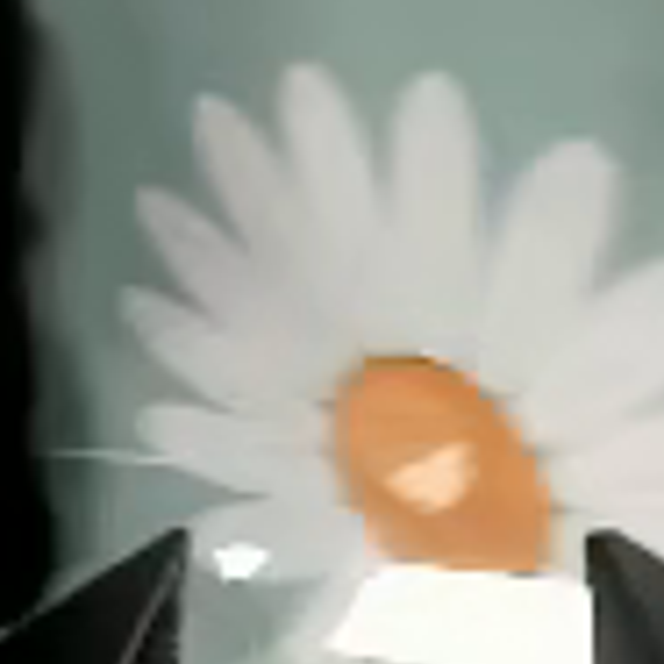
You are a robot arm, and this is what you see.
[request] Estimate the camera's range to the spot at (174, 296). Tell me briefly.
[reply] Depth: 10.6 inches.
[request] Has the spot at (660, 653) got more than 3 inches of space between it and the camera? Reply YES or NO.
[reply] YES
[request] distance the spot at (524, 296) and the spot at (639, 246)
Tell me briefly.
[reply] Around 0.8 inches, point to point.
